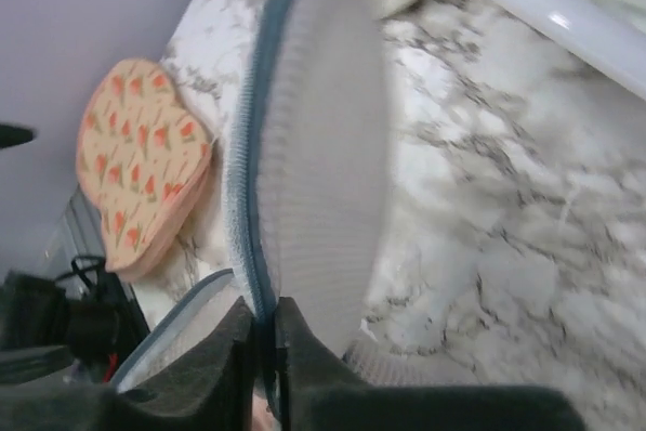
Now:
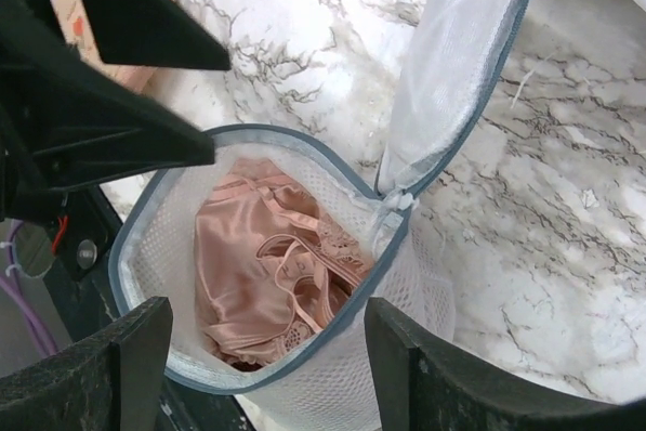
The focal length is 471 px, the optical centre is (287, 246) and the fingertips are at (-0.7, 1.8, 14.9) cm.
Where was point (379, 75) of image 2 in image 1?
[403, 201]
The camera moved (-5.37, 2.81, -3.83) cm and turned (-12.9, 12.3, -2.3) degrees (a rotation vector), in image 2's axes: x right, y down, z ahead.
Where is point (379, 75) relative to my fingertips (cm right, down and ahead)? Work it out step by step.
Same point in image 1: (403, 201)
Lens distortion: small
Corrected for the turn = (403, 201) rotated by (12.9, -12.3, 2.3) degrees = (306, 95)
Parallax in x = 306 - 379 = -73 px
Pixels from centre = 306 - 287 = 19 px
Depth = (focal length * move right - pixels from centre * move ahead) / parallax = (471 * (-5.37) - 19 * (-3.83)) / (-73) = (-2529.27 - (-72.77)) / (-73) = -2456.5 / (-73) = 33.7 cm
Right of the camera ~ 6.6 cm
Down from the camera ~ -12.4 cm
From the fingertips = (right, down, depth) - fingertips = (6.6, -12.4, 33.7) - (-0.7, 1.8, 14.9) = (7.3, -14.2, 18.8) cm
Is that point where the fingertips would close? no
